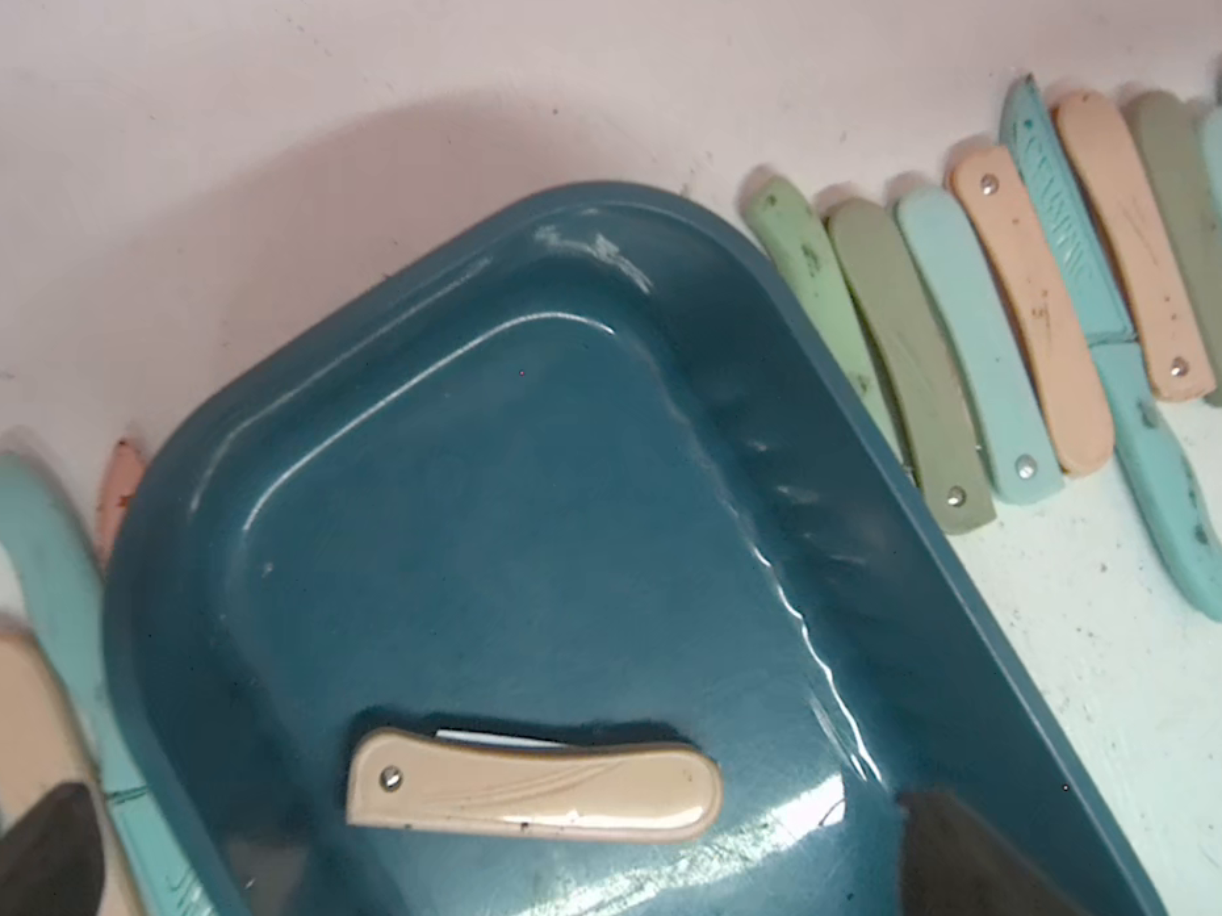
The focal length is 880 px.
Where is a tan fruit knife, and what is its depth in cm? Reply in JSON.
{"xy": [451, 781], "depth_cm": 22.7}
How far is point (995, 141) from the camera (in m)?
0.288
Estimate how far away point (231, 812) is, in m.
0.185
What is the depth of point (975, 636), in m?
0.198
